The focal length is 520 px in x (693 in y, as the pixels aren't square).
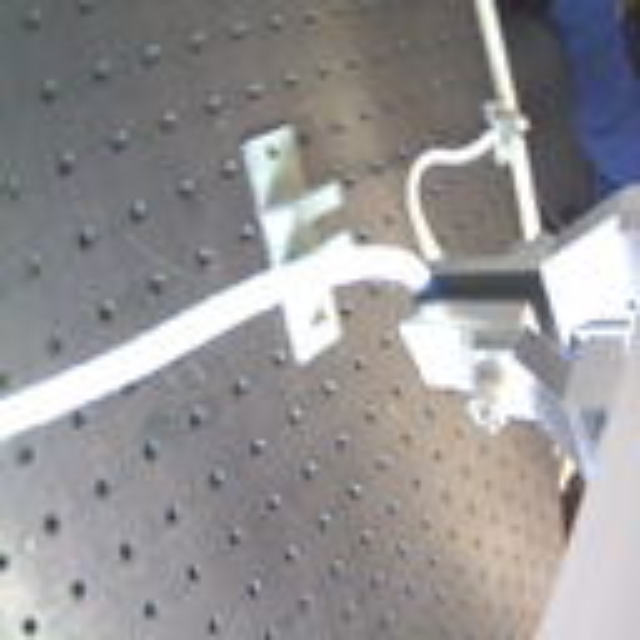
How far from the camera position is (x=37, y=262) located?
0.191m

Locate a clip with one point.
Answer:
(297, 212)

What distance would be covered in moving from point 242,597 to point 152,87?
0.618ft

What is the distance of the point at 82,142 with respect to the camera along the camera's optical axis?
20.2cm

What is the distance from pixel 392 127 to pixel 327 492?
6.74 inches

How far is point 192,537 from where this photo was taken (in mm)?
231

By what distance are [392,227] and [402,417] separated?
0.088 metres

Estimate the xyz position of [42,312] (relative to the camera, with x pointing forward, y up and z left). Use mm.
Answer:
(192, 2, 109)

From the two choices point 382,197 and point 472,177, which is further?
point 472,177

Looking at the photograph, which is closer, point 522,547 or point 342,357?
point 342,357

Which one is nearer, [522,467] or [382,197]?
[382,197]

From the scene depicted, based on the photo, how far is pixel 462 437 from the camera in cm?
36.1

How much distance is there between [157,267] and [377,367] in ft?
0.460

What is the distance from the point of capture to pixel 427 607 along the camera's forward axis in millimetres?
337

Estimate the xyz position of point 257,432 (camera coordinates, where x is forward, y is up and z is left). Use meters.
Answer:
(0.255, -0.042, 0.028)

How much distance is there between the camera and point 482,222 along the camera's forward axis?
382 mm

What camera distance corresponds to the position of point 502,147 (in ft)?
1.289

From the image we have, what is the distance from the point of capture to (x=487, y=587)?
38.5 cm
